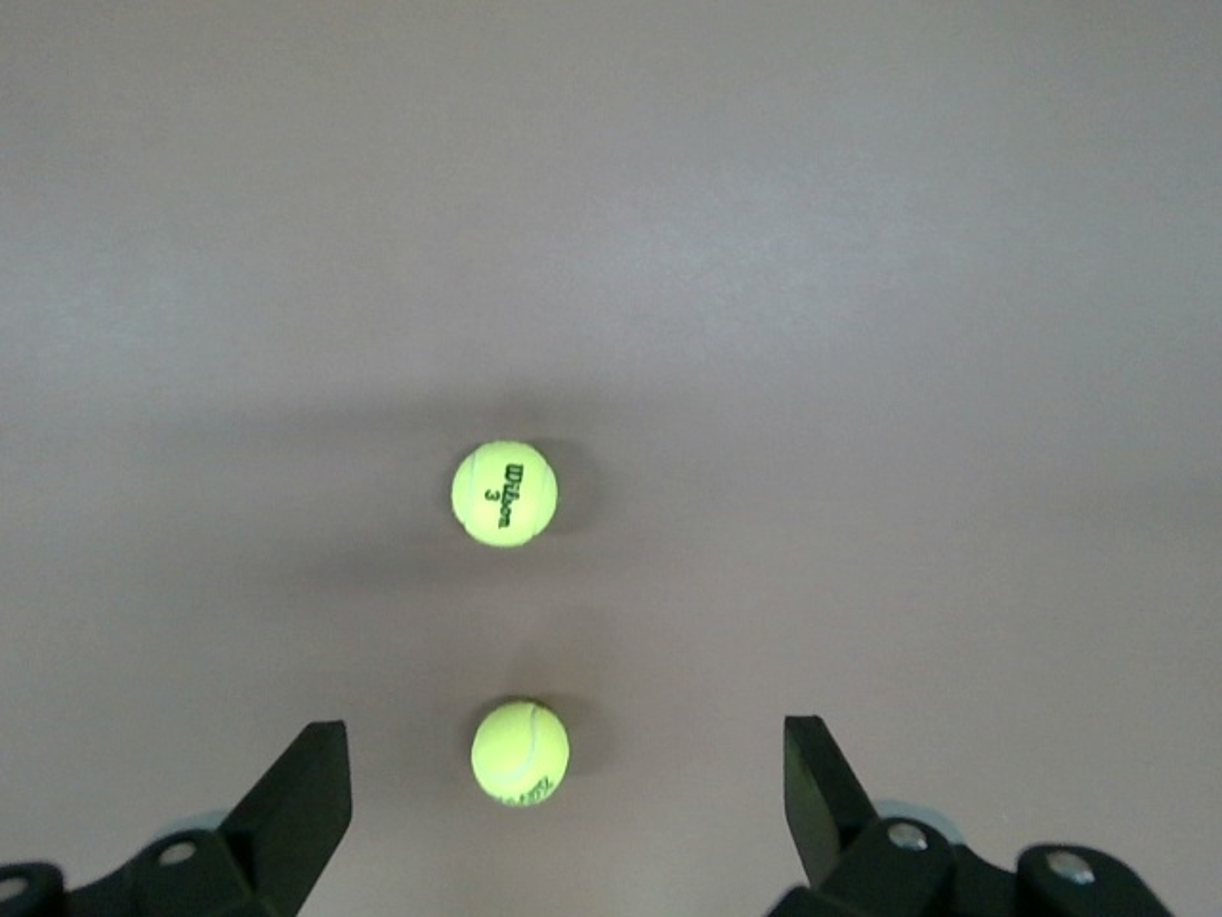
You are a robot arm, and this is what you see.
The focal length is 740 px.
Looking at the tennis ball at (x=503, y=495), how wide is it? About 66 millimetres
